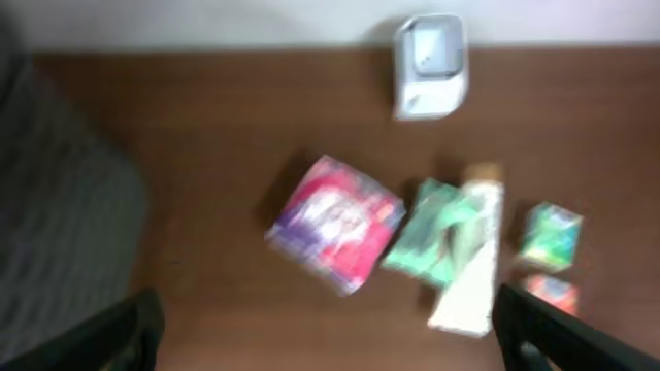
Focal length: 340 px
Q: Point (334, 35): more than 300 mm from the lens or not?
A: yes
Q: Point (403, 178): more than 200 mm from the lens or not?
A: yes
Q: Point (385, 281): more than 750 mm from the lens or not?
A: no
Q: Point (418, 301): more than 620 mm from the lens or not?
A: no
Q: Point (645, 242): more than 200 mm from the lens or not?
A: yes
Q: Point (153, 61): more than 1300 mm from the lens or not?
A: no
